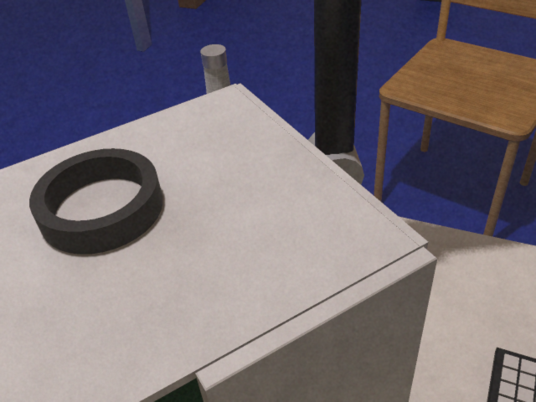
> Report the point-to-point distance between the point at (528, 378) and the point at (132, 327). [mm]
roughly 485 millimeters
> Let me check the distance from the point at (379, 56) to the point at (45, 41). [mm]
Looks like 1841 millimeters.
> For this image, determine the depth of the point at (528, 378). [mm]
That's 636 millimeters.
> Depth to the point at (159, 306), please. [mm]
I'd say 375 millimeters.
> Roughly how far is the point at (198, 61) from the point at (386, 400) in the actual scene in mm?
I'd say 2535 millimeters.
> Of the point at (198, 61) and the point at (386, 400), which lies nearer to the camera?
It's the point at (386, 400).
